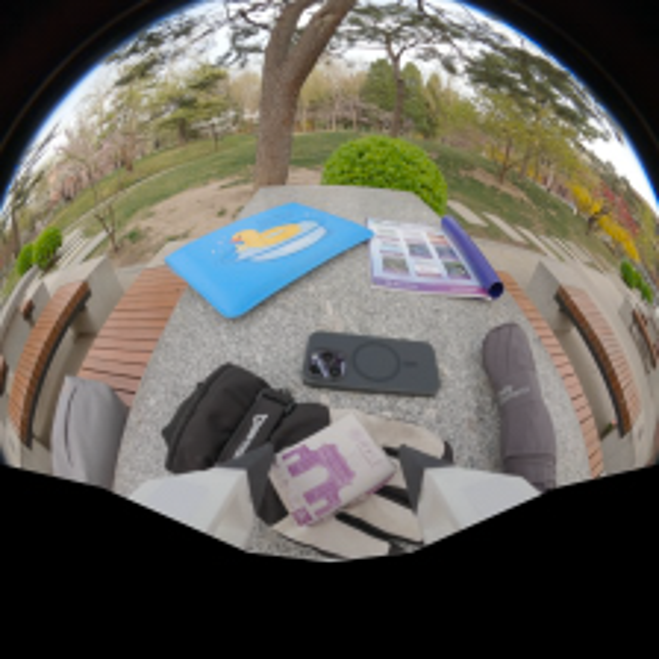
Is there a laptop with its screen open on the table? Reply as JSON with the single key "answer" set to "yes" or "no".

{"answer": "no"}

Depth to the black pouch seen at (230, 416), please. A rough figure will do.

19 cm.

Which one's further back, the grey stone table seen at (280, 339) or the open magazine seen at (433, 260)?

The open magazine.

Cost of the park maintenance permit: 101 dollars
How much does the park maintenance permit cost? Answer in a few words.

101 dollars

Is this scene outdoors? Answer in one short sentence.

Yes, it is outdoors.

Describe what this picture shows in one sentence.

A stone table in a park holds a phone, a blue sleeve with a duck design, a rolled-back booklet, a black pouch, a small tissue-like pack and a dark grey wrapped item, with wooden benches on either side.

